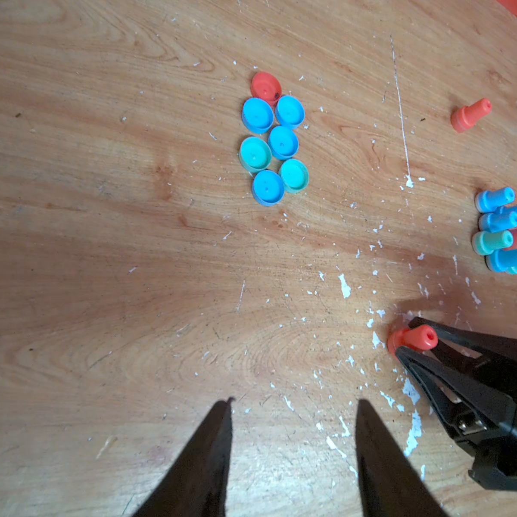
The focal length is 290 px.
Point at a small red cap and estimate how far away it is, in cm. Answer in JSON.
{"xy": [266, 88], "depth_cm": 25.4}
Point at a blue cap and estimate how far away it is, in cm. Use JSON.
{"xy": [258, 115], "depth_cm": 24.6}
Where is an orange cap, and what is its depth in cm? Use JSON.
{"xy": [468, 115], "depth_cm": 35.0}
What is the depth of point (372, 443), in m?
0.07
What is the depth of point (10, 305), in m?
0.16
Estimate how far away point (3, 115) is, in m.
0.17
